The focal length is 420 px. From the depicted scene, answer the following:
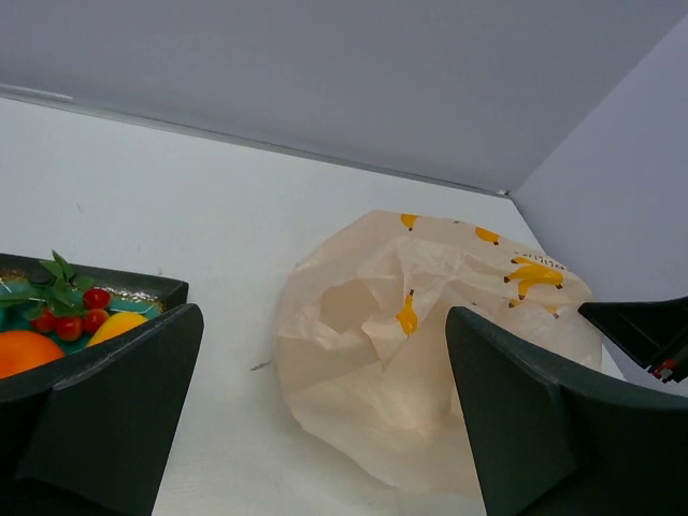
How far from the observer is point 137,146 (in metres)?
0.624

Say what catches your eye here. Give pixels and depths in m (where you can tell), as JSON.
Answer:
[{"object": "bag", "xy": [430, 323], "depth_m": 0.413}, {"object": "orange ball", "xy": [22, 353], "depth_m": 0.341}, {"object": "yellow lemon", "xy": [116, 326]}, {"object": "teal dish", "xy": [151, 288], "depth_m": 0.468}]

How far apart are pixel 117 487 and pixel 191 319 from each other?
0.186ft

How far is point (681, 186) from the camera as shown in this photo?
74.9 cm

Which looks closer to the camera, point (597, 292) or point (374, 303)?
point (374, 303)

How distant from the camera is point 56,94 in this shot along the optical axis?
2.012 ft

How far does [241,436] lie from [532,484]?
0.399 meters

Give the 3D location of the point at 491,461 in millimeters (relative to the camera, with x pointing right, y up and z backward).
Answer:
(39, -50, -105)

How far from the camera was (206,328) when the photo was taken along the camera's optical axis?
0.491 meters

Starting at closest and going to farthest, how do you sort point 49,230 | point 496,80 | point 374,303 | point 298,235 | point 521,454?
point 521,454, point 374,303, point 49,230, point 298,235, point 496,80

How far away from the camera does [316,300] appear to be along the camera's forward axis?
382 millimetres

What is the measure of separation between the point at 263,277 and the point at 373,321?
0.245m

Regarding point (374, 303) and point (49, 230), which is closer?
point (374, 303)

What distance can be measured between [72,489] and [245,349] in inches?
16.72

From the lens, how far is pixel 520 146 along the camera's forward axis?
94.0cm

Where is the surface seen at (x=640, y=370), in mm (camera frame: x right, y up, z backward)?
(564, -198, -777)

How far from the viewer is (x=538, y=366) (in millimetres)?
89

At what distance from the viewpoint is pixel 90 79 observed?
0.609m
